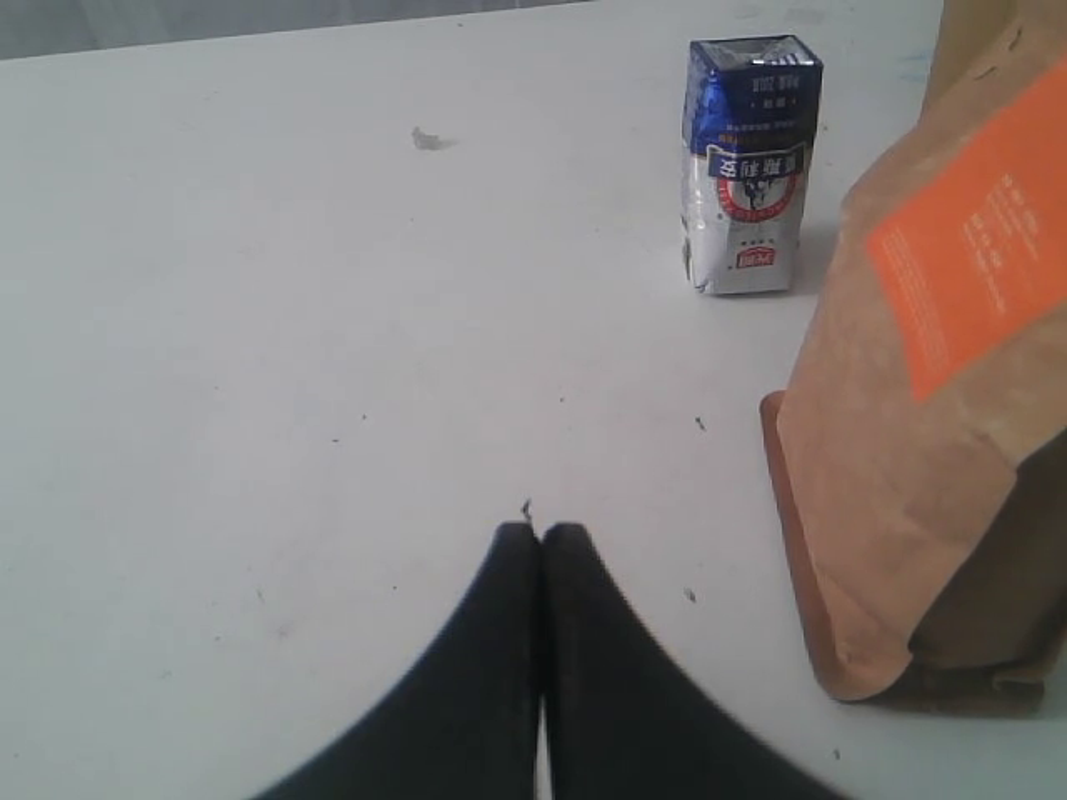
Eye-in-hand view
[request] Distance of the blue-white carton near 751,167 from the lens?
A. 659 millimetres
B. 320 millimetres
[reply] B.
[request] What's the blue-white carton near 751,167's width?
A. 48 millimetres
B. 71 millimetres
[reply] A.
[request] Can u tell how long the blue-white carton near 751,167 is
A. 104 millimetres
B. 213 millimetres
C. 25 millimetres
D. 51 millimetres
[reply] A.
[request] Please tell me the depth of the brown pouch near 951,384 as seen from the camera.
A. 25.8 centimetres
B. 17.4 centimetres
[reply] B.
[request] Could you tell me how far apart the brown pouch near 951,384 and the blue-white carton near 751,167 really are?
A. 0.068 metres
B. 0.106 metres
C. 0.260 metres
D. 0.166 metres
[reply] D.
